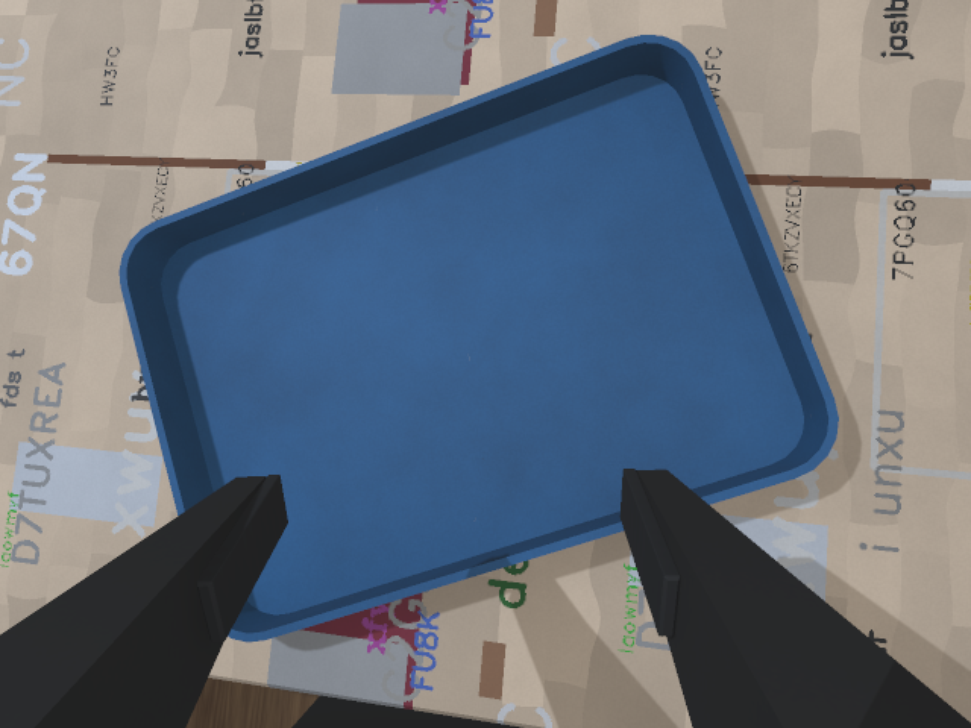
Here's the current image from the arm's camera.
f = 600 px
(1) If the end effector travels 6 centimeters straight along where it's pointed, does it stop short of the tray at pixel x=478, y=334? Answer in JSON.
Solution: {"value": true}
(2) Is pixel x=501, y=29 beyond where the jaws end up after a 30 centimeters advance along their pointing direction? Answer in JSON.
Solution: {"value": false}
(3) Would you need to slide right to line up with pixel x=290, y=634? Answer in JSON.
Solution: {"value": false}
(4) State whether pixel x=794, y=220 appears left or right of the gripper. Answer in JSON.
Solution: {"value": "right"}
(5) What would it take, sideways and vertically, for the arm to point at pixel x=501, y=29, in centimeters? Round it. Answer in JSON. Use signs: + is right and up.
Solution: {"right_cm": 1, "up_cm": 10}
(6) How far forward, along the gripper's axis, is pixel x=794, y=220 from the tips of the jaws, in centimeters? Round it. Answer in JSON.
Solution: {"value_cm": 9}
